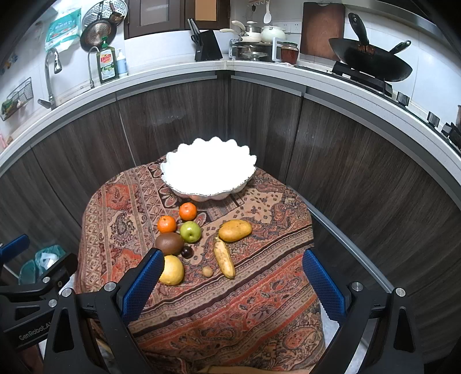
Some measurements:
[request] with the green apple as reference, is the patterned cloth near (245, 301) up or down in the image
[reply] down
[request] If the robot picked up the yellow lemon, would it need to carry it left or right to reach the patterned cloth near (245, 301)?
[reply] right
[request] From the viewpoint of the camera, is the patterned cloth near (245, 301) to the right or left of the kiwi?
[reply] right
